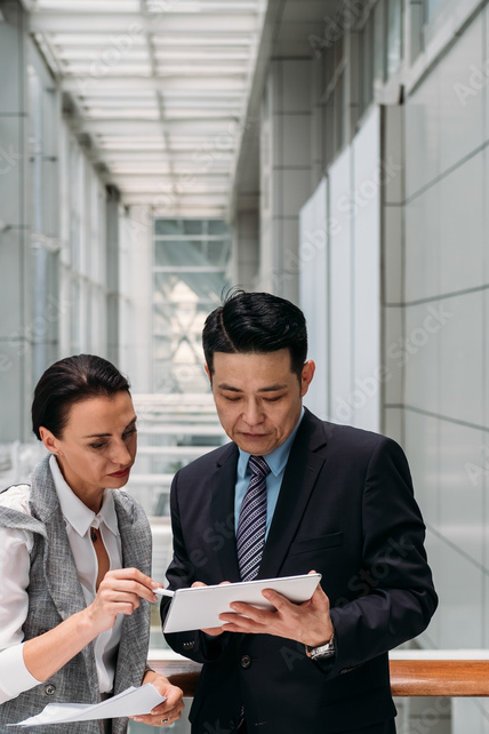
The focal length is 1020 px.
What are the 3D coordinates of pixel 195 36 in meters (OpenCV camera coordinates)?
(-0.80, -5.45, 17.08)

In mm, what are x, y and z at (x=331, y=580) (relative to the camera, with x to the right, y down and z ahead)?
(187, 455, 2161)

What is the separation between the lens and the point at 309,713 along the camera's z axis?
2143mm

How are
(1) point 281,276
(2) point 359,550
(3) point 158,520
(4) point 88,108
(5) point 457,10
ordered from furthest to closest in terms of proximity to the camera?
(4) point 88,108, (1) point 281,276, (3) point 158,520, (5) point 457,10, (2) point 359,550

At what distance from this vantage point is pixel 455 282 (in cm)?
780

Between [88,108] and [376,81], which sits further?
[88,108]

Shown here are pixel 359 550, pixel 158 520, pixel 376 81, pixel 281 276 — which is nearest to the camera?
pixel 359 550

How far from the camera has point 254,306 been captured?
219cm

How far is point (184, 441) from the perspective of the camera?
91.9ft

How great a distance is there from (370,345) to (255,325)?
26.6 feet

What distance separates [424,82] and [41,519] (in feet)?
24.8

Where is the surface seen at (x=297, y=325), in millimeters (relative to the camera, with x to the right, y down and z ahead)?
(115, -90, 2212)

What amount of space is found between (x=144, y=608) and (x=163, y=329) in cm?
3548

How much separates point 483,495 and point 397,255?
11.6 feet

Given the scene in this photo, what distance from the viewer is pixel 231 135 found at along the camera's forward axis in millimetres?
24604

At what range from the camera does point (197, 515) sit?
230cm

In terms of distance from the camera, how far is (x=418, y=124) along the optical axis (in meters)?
9.09

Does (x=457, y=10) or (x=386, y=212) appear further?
(x=386, y=212)

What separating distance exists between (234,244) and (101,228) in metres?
6.57

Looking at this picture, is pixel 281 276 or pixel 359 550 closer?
pixel 359 550

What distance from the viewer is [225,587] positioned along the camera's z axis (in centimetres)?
184

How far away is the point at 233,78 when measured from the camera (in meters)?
20.1

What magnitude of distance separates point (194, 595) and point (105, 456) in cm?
44
